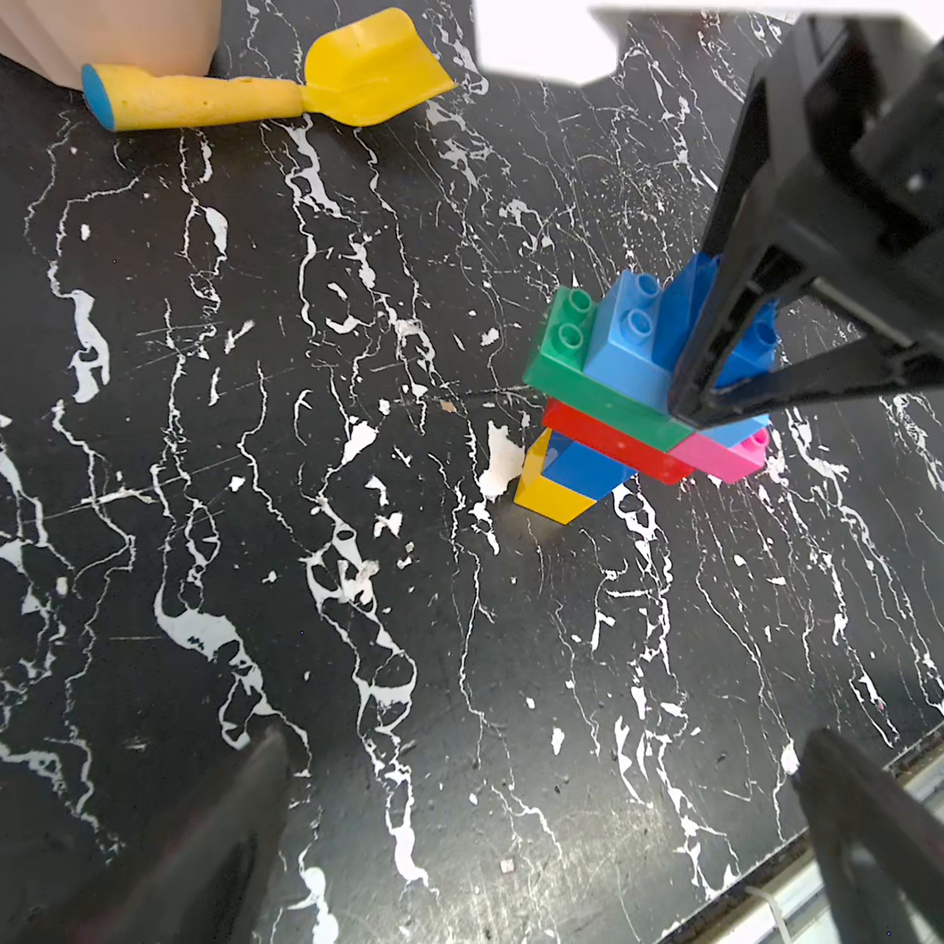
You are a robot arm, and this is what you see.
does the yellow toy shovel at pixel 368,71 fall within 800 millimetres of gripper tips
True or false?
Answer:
True.
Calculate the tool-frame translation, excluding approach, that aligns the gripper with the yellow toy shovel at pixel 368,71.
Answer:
Left: 115 millimetres, then up: 143 millimetres.
